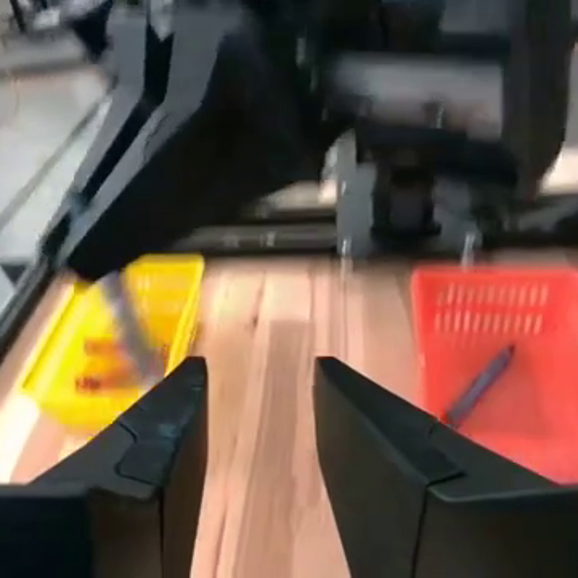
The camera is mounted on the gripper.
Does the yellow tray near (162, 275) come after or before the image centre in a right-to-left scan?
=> after
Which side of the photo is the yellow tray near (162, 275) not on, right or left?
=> right
